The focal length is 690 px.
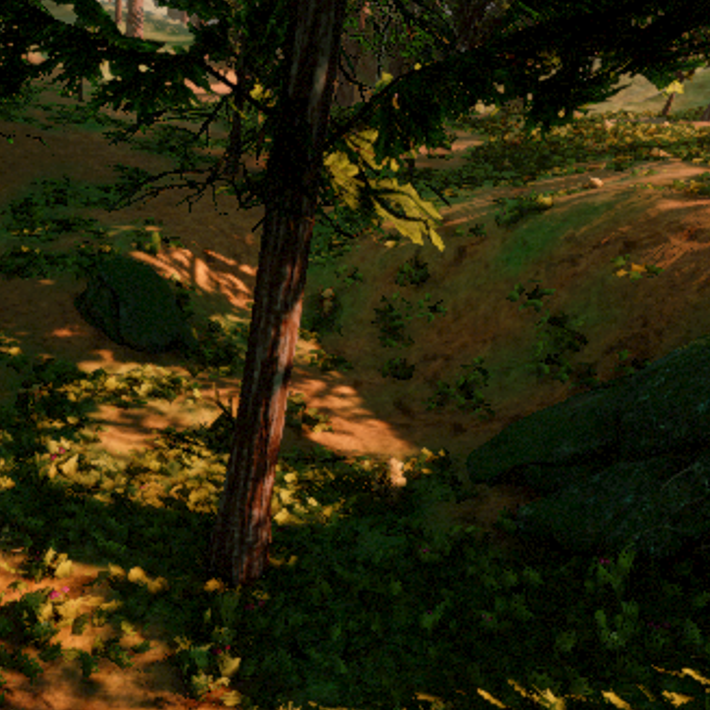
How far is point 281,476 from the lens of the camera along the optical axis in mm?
9062

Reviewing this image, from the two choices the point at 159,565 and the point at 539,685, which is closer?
the point at 539,685

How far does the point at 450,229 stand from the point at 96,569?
10.5m

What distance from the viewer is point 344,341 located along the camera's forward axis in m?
14.1

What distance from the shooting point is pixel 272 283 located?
19.4 feet

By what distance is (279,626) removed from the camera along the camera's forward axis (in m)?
6.31

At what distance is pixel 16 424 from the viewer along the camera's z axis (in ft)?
27.6

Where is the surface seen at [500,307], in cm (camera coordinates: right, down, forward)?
(249, -78, 1262)

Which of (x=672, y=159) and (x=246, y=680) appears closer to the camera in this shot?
(x=246, y=680)

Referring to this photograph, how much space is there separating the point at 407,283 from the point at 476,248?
1526 millimetres

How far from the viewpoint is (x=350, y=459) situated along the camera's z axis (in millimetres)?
9941

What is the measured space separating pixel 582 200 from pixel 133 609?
35.2 feet

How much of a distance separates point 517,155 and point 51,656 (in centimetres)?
1922

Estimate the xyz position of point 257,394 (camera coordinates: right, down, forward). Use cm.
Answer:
(-90, 37, 625)

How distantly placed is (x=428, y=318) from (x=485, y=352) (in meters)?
1.68

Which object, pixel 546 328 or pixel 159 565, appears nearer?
pixel 159 565

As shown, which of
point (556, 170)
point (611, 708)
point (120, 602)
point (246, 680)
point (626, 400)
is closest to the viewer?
point (611, 708)

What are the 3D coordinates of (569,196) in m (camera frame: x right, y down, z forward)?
(3.95, -2.89, 13.85)

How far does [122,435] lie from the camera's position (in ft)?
29.7

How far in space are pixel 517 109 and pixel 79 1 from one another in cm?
2412

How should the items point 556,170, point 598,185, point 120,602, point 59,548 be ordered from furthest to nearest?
point 556,170 → point 598,185 → point 59,548 → point 120,602

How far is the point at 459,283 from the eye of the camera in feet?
44.6

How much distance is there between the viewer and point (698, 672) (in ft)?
15.9
